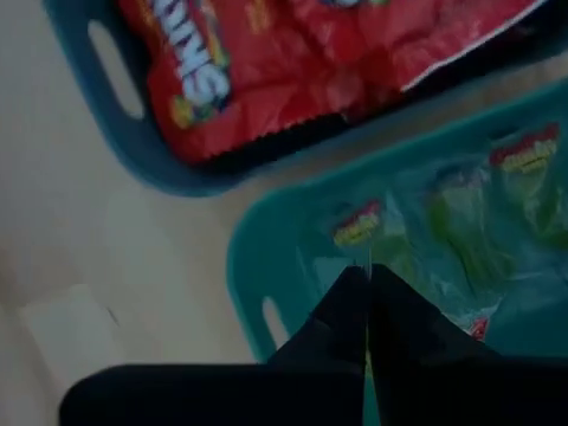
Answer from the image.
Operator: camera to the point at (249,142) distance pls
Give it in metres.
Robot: 0.127 metres
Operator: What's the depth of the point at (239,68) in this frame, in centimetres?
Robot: 11.6 centimetres
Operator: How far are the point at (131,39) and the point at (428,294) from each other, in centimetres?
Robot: 14.7 centimetres
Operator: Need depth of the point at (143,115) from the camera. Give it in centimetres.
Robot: 13.7 centimetres
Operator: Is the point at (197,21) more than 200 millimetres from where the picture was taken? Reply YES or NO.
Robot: NO
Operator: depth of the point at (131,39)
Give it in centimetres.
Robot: 13.9 centimetres
